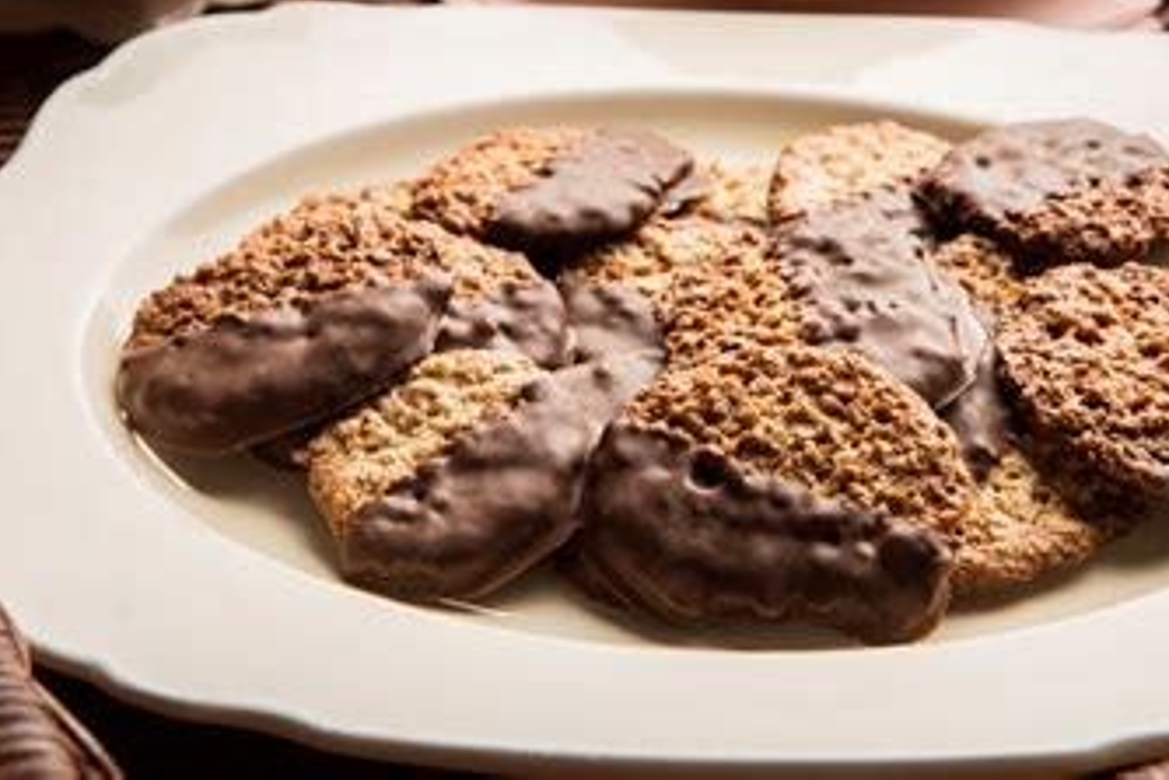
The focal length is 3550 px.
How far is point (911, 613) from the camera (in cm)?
58.4
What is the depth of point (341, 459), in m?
0.609
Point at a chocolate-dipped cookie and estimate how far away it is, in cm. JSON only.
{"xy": [320, 323], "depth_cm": 62.2}
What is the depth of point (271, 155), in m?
0.704
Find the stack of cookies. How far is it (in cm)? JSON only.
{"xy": [740, 372], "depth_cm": 60.9}
